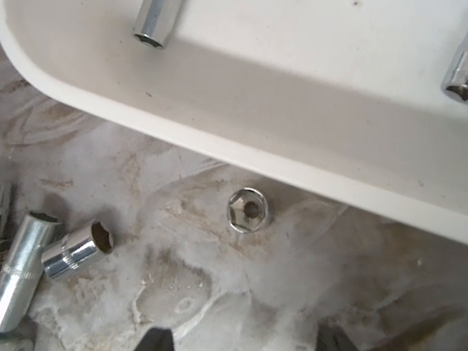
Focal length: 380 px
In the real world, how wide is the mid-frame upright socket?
1.9 cm

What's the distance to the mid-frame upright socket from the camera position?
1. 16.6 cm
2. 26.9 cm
1

